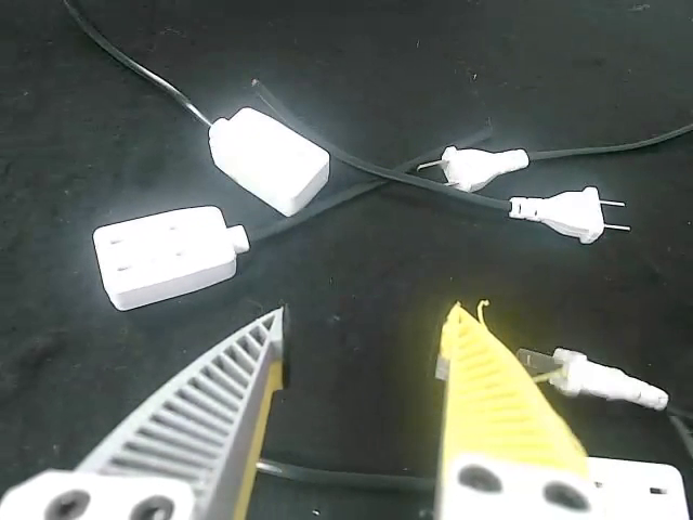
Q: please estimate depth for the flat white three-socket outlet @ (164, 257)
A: 183 millimetres.
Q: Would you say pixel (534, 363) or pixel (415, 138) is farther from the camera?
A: Pixel (415, 138).
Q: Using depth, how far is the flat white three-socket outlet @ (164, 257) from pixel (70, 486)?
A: 123 millimetres.
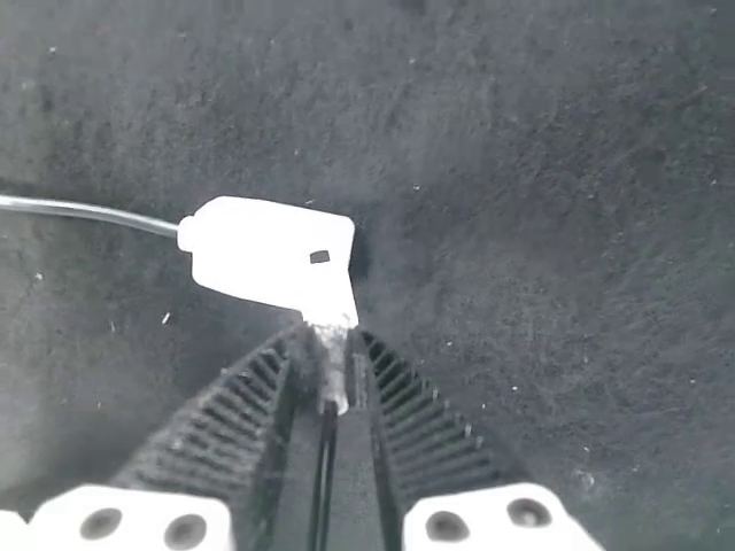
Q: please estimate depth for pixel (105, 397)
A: 214 millimetres.
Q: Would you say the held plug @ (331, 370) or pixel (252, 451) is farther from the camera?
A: The held plug @ (331, 370).
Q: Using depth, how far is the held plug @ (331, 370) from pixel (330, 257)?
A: 36 millimetres.
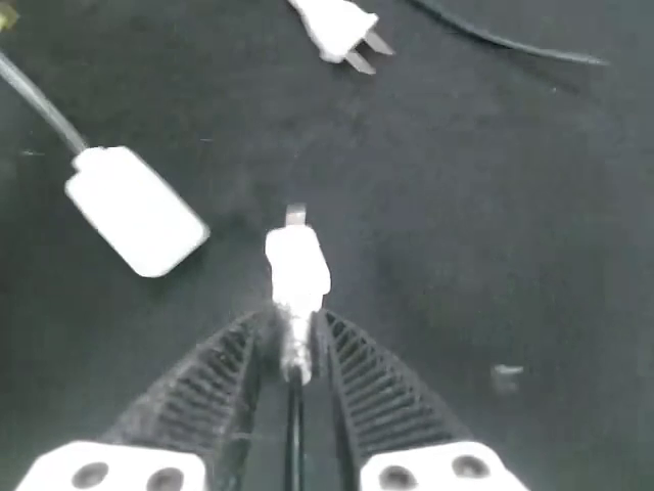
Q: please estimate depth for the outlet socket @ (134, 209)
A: 193 millimetres.
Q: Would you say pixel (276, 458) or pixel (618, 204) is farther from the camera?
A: Pixel (618, 204).
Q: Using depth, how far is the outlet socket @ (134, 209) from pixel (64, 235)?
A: 30 millimetres.
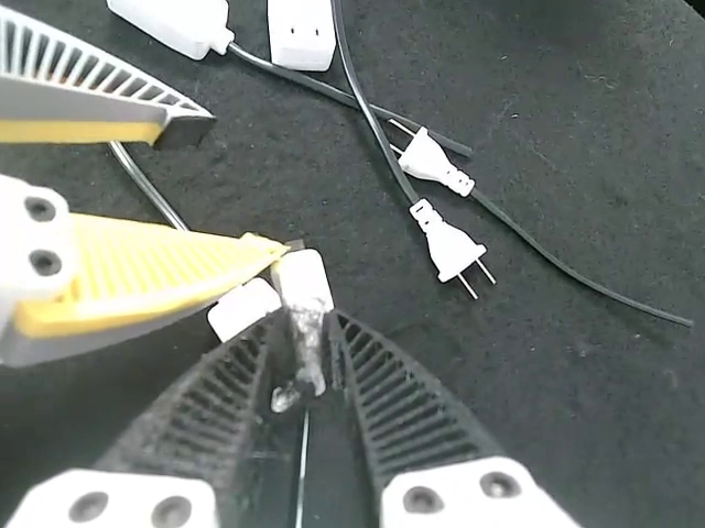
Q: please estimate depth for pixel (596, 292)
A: 252 millimetres.
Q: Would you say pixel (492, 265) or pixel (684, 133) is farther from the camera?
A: Pixel (684, 133).
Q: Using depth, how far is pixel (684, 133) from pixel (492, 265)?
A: 157 millimetres.
